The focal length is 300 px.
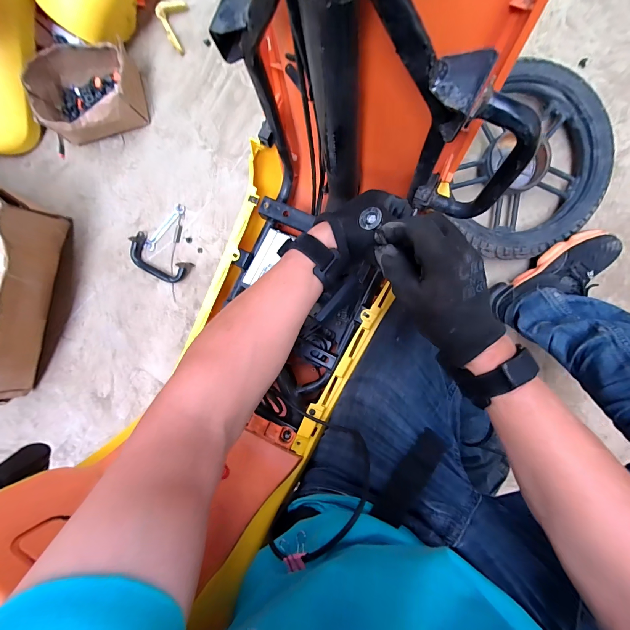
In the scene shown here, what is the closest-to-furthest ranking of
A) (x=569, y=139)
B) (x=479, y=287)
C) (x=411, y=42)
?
(x=411, y=42) < (x=479, y=287) < (x=569, y=139)

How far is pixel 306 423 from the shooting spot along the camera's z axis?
1.417 ft

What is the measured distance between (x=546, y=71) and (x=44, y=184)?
1138 millimetres

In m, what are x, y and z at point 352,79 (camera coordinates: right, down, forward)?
(0.032, -0.201, 0.257)

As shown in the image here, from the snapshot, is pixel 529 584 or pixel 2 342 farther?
pixel 2 342

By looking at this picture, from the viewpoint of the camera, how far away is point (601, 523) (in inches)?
8.38

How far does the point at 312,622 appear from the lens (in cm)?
17.8

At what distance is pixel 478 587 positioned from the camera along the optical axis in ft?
0.862

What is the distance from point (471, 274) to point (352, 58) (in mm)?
198

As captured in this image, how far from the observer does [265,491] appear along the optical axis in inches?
15.62

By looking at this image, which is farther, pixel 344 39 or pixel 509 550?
pixel 509 550

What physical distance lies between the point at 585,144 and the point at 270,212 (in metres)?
0.668

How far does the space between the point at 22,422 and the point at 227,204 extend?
73.0 cm

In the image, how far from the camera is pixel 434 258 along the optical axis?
0.821 ft

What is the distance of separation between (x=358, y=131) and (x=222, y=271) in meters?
0.277

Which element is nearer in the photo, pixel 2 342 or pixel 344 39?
pixel 344 39

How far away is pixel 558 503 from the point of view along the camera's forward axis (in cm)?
23.0

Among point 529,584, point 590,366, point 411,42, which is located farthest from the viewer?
point 590,366

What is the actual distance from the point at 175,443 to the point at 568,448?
28.5 centimetres

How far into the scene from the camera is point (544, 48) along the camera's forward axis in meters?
0.676

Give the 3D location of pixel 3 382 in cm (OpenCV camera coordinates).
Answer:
(-66.6, 14.4, 64.4)

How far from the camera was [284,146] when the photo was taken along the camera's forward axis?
0.422m

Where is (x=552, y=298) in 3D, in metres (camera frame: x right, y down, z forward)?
(0.419, -0.029, 0.532)
